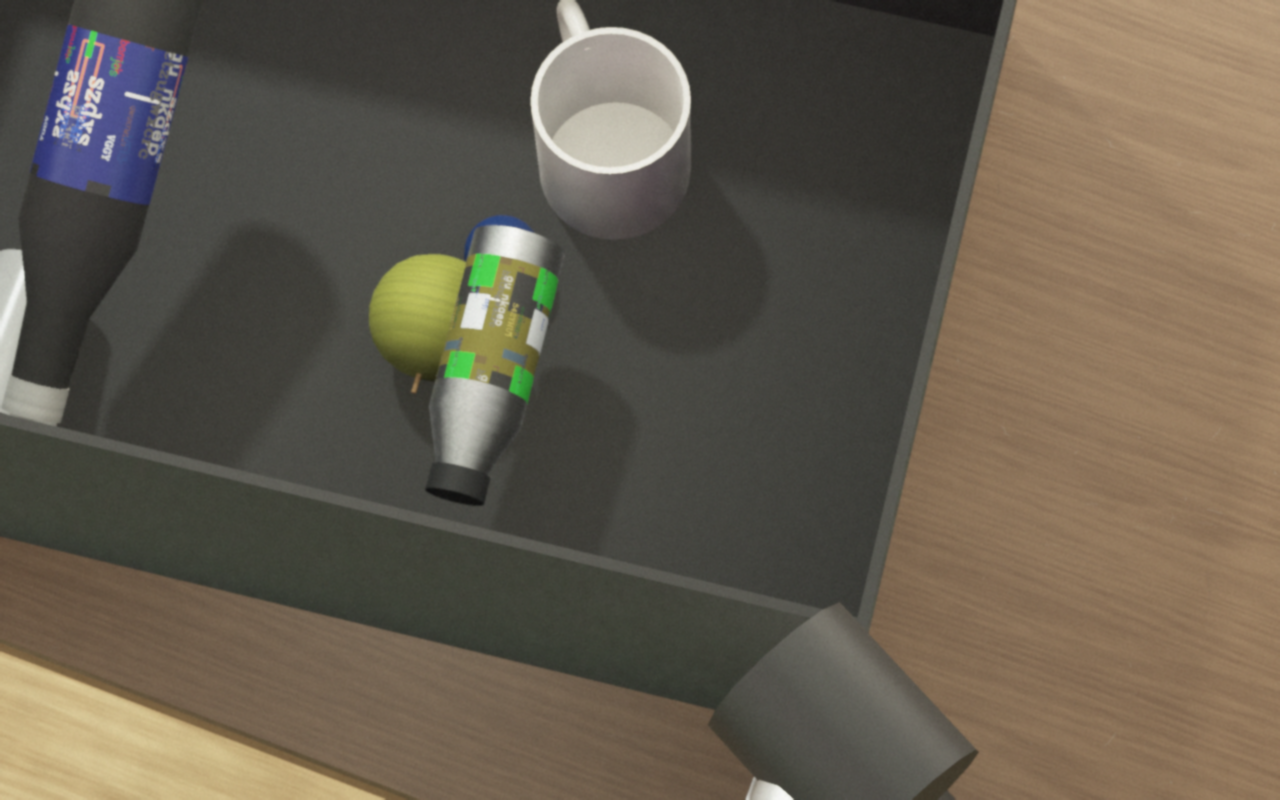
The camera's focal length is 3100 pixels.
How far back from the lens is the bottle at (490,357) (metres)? 1.51 meters.
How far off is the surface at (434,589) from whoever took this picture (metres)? 1.46 meters.
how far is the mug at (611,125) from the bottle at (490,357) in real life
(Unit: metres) 0.20 meters.
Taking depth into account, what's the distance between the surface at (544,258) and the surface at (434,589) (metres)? 0.18 meters.
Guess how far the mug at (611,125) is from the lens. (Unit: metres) 1.65 meters.
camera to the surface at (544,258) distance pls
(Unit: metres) 1.53 meters.
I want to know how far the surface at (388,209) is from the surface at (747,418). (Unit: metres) 0.22 meters.
